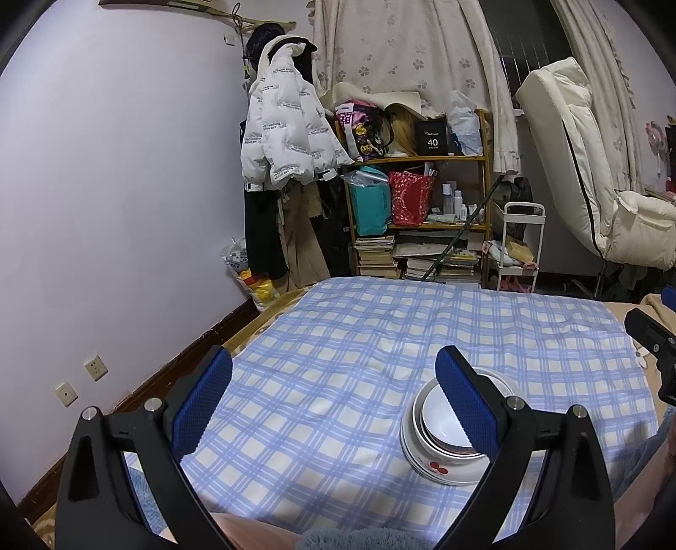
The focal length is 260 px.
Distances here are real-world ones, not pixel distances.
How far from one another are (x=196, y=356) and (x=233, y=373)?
2.856ft

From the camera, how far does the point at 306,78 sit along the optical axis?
3.501 ft

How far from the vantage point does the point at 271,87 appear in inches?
34.01

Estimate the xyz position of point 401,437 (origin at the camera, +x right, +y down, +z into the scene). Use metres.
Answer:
(0.091, 0.222, 0.299)

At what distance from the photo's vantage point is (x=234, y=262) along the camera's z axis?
123.2cm

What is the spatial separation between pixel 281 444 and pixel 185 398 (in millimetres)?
322

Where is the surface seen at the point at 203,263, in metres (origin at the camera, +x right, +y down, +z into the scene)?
(-0.654, -0.059, 1.194)

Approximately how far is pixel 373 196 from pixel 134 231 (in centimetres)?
107.9

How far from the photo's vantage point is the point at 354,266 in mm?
1395

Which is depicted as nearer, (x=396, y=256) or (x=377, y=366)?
(x=377, y=366)

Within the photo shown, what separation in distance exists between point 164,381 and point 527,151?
7.108ft

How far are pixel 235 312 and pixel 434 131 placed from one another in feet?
4.554

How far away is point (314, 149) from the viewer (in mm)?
1017

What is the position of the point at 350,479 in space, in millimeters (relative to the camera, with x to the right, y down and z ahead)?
(20, 258, 255)

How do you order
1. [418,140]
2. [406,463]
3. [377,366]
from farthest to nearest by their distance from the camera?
1. [418,140]
2. [377,366]
3. [406,463]

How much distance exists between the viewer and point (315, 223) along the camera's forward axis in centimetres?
133.2

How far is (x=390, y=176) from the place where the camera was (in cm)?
114.0

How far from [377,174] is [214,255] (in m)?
0.900

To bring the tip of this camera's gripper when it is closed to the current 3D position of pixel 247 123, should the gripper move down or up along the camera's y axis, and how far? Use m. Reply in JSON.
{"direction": "up", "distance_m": 0.674}

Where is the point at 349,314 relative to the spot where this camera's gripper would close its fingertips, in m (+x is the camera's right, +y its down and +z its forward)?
(0.036, 0.056, 0.471)

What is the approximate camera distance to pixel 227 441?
316mm

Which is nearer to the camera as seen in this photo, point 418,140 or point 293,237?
point 418,140

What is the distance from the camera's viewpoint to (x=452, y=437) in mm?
224

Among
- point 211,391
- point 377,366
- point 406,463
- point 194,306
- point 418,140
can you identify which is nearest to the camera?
point 211,391

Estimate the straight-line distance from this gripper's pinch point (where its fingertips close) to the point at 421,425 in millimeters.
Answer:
219

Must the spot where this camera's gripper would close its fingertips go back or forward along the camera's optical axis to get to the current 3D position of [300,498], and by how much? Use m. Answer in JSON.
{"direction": "forward", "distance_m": 0.102}

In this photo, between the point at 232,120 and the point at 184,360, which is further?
the point at 232,120
